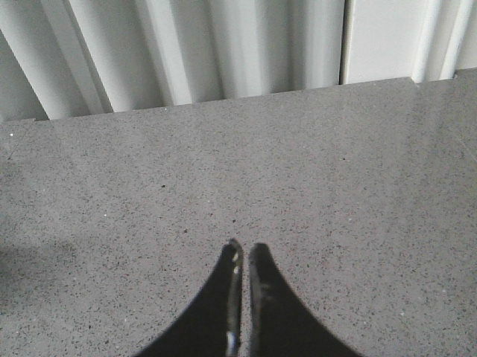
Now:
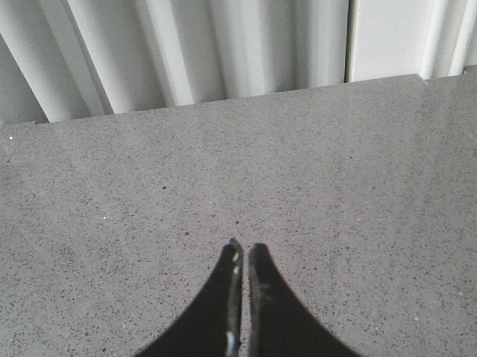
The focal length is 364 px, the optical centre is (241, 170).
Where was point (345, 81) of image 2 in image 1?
[340, 83]
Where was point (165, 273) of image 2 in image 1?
[164, 269]
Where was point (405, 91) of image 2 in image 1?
[398, 93]
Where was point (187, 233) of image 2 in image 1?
[186, 230]
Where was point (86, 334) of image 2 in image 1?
[90, 327]
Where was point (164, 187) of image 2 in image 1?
[163, 186]
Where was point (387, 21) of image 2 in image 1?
[381, 25]
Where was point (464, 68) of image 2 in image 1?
[455, 72]
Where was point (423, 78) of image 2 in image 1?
[415, 81]
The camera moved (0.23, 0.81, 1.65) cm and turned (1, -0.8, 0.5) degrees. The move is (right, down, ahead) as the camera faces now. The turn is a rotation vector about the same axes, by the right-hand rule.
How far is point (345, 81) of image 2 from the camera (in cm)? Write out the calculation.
Same point in image 1: (340, 83)
Lens distortion: small
With the camera's turn undone = (340, 83) rotated by (-1, 0.8, -0.5) degrees = (344, 88)
Disparity in y = 88 - 81 = 7 px, too small to triangulate
Depth by eye ≈ 64.3 cm
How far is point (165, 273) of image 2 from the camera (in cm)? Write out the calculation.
Same point in image 1: (164, 269)
Lens distortion: small
With the camera's turn undone = (164, 269) rotated by (-1, 0.8, -0.5) degrees = (170, 276)
Disparity in x = 170 - 165 = 5 px, too small to triangulate
Depth by eye ≈ 39.1 cm
